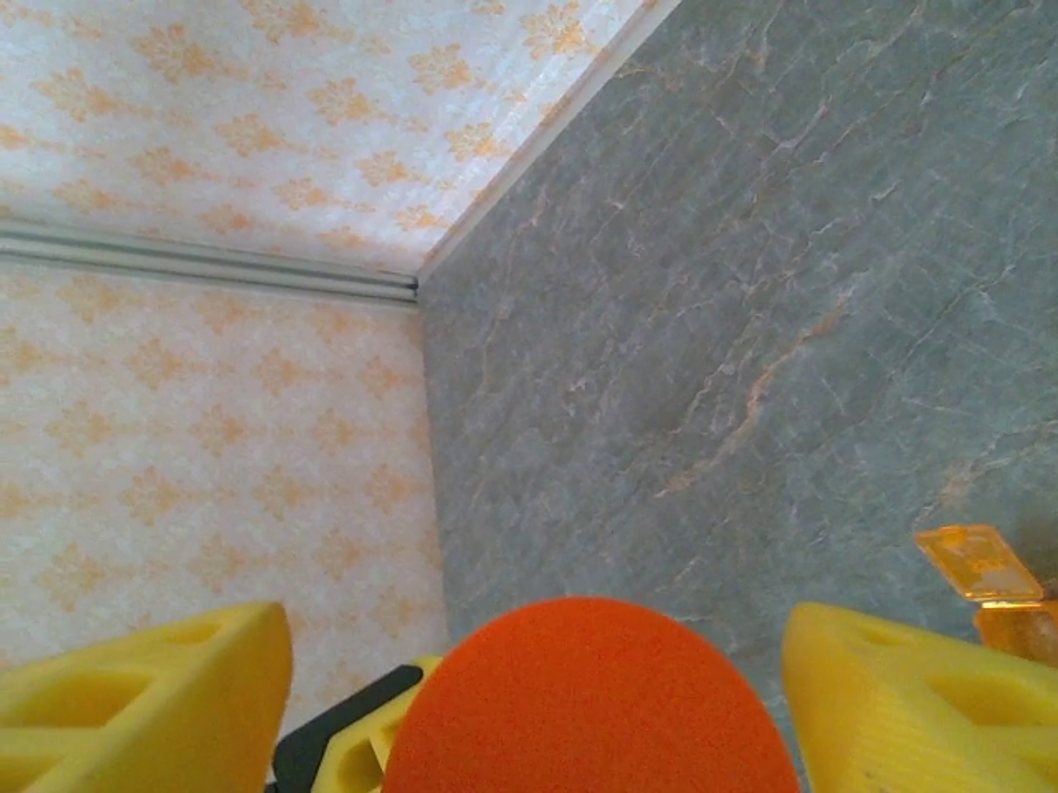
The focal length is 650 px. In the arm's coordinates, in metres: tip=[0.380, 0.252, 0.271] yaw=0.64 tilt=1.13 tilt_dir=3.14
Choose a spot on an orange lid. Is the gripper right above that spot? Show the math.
Orange lid: pixel (582, 694)
Going straight down, the gripper lands at: (538, 633)
Error right in the picture ≈ 0.009 m
Error up in the picture ≈ -0.007 m
Picture right, in the arm's axes = (cos(yaw), sin(yaw)) = (cos(0.64), sin(0.64)) = (0.802, 0.597)
Picture up, in the arm's axes = (-sin(yaw), cos(yaw)) = (-0.597, 0.802)
Move = error right * picture right + error up * picture up = 0.009 * (0.802, 0.597) + (-0.007) * (-0.597, 0.802) = (0.011, 0.000) m
New position = tip + move = (0.380, 0.252) + (0.011, 0.000) = (0.391, 0.252) m
Length of the move = sqrt(0.011^2 + 0.000^2) = 0.011 m
Lined up (within 0.02 m)? 0.011 < 0.02, so yes
